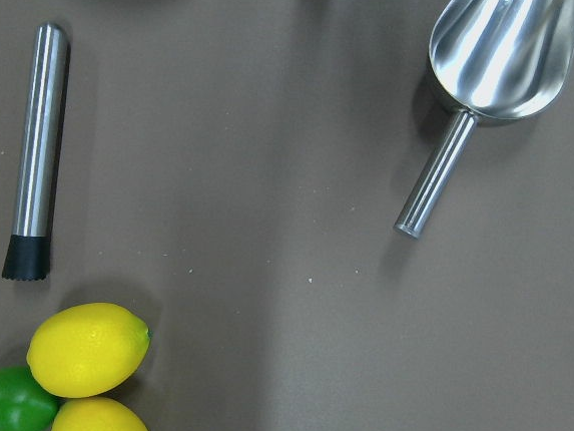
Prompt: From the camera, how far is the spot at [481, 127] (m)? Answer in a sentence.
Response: The distance from the camera to the spot at [481, 127] is 0.363 meters.

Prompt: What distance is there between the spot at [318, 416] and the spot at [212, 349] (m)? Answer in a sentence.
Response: The 3D distance between the spot at [318, 416] and the spot at [212, 349] comes to 0.099 meters.

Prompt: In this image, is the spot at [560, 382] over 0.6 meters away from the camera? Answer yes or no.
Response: no

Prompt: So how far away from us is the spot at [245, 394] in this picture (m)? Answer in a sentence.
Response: The range from the camera to the spot at [245, 394] is 0.372 meters.

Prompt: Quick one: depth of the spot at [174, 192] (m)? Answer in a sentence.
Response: Judging by eye, the spot at [174, 192] is 0.377 meters from the camera.

